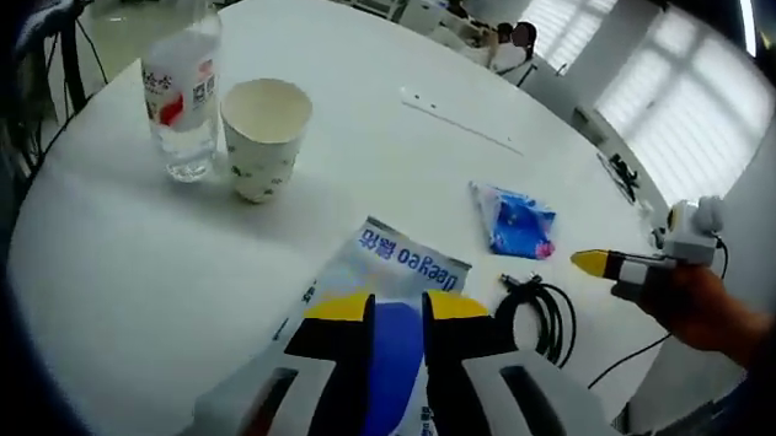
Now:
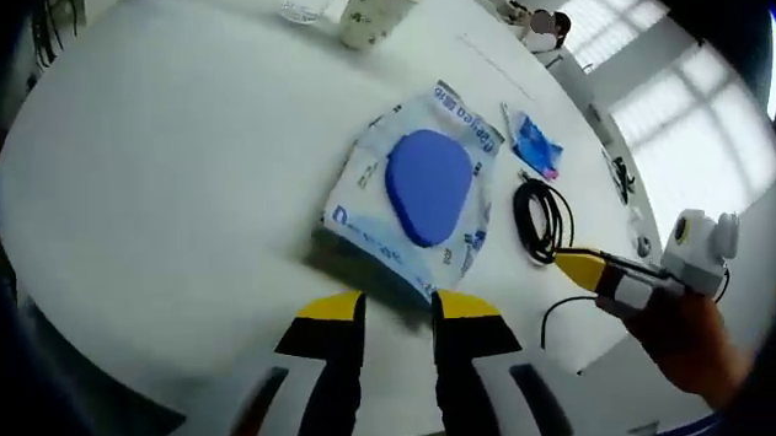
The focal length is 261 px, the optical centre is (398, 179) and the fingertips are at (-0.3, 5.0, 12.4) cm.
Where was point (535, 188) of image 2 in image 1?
[523, 294]
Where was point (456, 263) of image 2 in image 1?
out of view
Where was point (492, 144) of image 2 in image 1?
[454, 279]
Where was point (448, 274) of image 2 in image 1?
out of view
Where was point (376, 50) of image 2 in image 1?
[286, 189]
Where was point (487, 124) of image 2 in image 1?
[444, 257]
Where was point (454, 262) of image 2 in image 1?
out of view
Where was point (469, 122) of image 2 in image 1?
[416, 265]
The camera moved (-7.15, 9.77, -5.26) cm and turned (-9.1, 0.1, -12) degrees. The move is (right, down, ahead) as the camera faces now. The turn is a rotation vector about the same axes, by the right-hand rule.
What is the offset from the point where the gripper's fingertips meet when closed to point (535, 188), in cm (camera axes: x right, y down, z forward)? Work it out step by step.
Match in image 1: (523, 294)
Lens distortion: too large to triangulate
Depth ~ 30.6 cm
Right of the camera ~ 17.9 cm
Down from the camera ~ 1.2 cm
Offset = (right, down, depth) - fingertips = (17.9, 1.2, 30.6) - (-0.3, 5.0, 12.4) = (18.2, -3.8, 18.2) cm
Between the fingers? no
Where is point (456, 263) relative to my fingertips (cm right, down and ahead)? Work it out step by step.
Match in image 1: out of view, so can't triangulate
Depth ~ 18.5 cm
Right of the camera ~ 4.4 cm
Down from the camera ~ 6.3 cm
Offset = (right, down, depth) - fingertips = (4.4, 6.3, 18.5) - (-0.3, 5.0, 12.4) = (4.7, 1.3, 6.1) cm
Between the fingers? no
